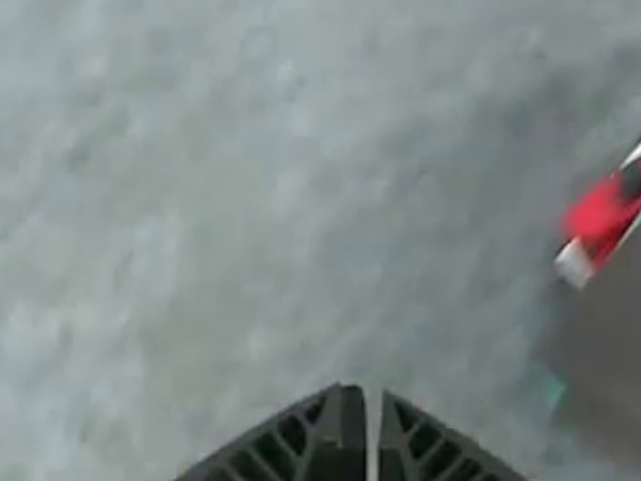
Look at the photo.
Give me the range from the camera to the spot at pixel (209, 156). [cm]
34.2 centimeters

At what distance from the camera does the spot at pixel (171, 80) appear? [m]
0.349 meters

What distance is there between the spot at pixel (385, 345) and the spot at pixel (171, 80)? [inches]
4.8 inches

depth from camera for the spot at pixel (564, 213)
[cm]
33.6 centimeters

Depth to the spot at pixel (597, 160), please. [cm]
33.9 centimeters

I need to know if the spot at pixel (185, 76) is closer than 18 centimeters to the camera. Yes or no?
no

